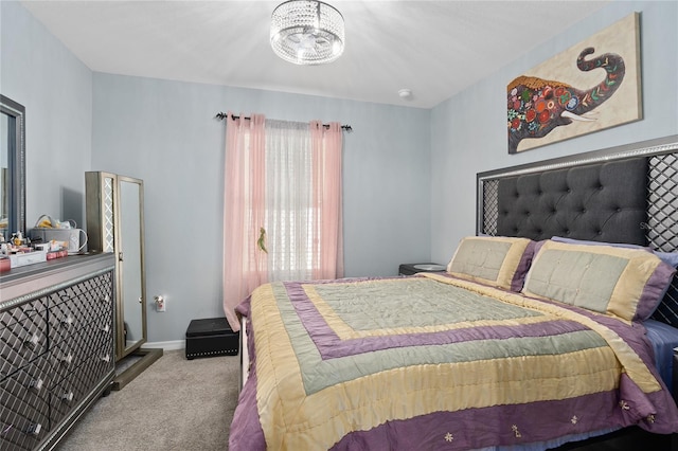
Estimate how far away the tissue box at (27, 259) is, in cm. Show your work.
Edges: (10, 261), (46, 254)
Actual size ≈ 18.5 cm
Size in pixels = √((46 - 10)² + (261 - 254)²) = 37 px
Focal length ≈ 330 px
Depth = focal length · actual size / size in pixels = 330 · 18.5 / 37 = 165.0 cm
